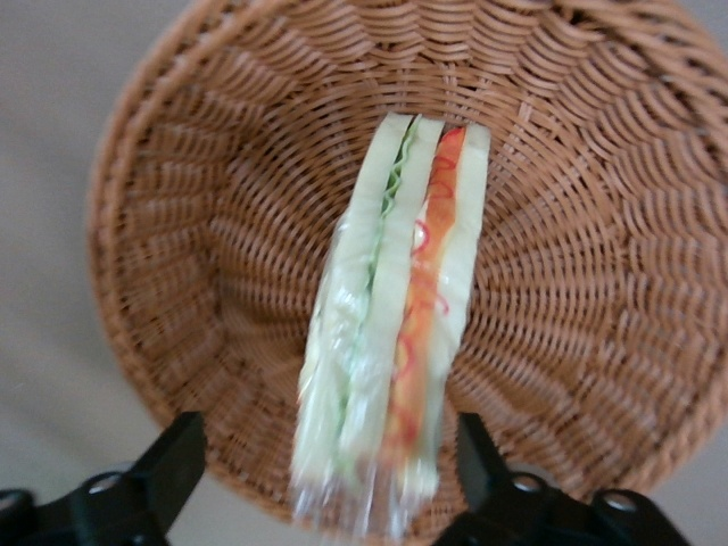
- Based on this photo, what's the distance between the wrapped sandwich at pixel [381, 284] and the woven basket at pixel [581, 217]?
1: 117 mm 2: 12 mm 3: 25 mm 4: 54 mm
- 1: 117 mm
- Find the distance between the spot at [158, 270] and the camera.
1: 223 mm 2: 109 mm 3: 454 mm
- 1: 223 mm
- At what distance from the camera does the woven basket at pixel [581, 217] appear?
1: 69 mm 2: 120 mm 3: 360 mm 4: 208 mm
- 4: 208 mm
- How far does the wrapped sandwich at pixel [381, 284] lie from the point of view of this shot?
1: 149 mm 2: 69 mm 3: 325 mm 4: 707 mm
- 1: 149 mm
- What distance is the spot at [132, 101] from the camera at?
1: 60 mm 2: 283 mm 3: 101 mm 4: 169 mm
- 4: 169 mm
